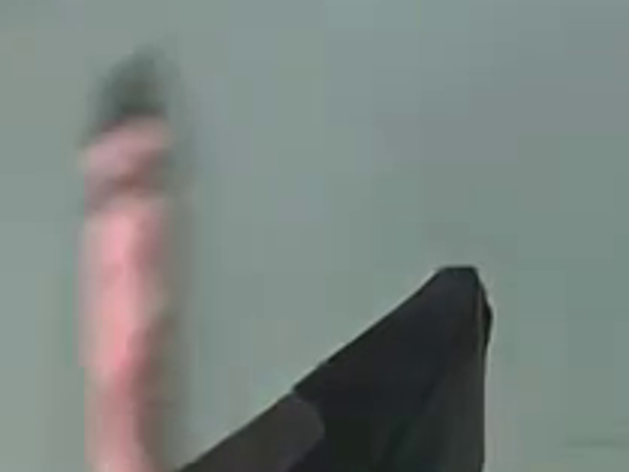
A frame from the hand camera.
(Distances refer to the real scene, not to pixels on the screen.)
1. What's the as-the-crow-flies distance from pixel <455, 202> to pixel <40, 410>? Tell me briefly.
0.084 metres
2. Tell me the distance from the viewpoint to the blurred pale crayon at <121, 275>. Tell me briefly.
0.182 metres or so.
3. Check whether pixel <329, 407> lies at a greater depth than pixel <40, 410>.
no
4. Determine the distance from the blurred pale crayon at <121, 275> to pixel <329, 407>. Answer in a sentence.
It comes to 0.112 metres.
